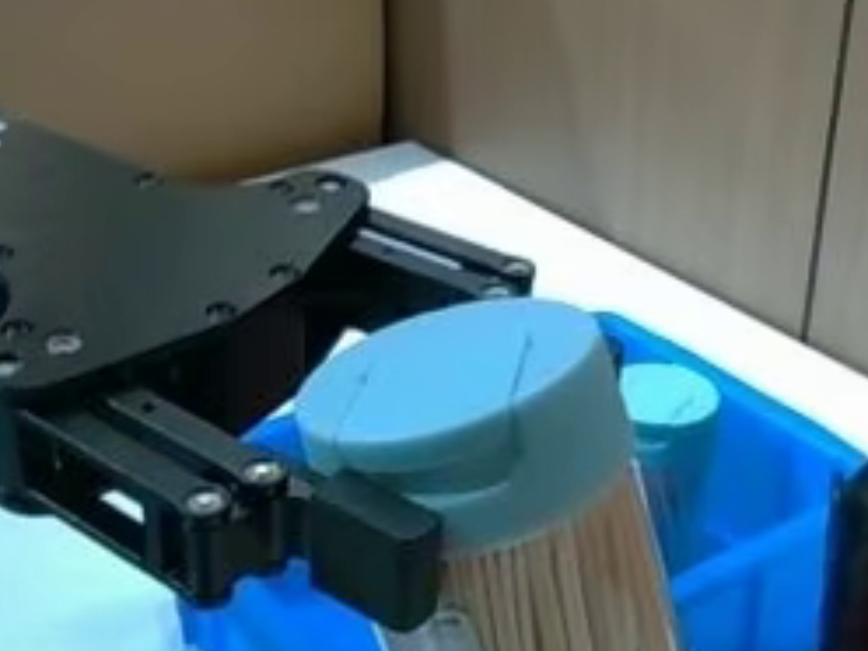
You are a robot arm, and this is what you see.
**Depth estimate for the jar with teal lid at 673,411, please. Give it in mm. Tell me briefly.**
Its depth is about 535 millimeters.

